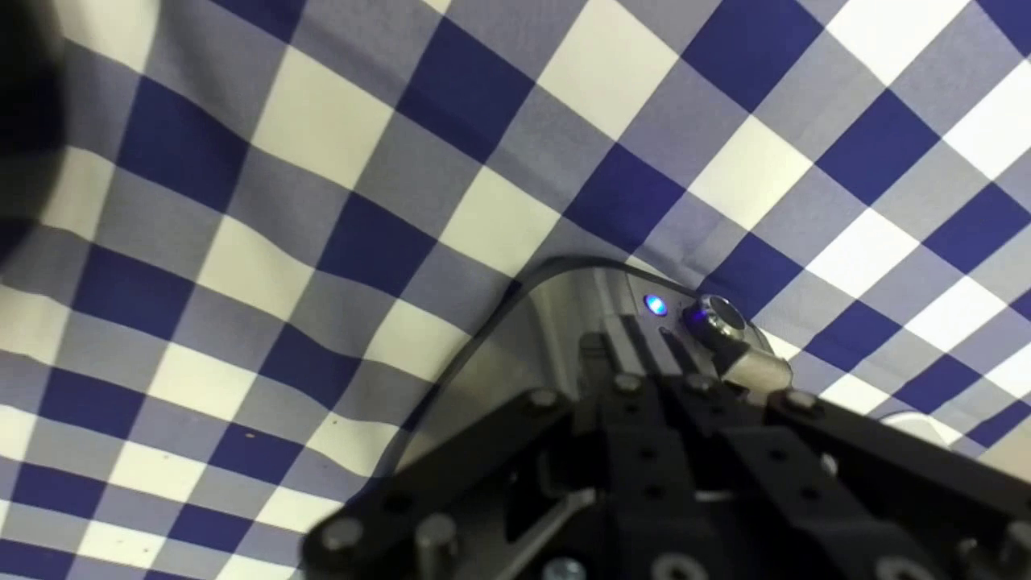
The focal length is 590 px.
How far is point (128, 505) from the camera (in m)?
0.35
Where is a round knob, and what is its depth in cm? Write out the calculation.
Position in the image: (714, 321)
Endpoints: (695, 303), (733, 341)
Span in pixels = √((733 − 695)² + (341 − 303)²) = 54 px
Real span ≈ 2.2 cm
Depth = focal length × real span / span in pixels = 590 × 2.2 / 54 = 24.0 cm
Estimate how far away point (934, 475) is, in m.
0.10
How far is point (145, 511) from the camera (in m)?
0.36
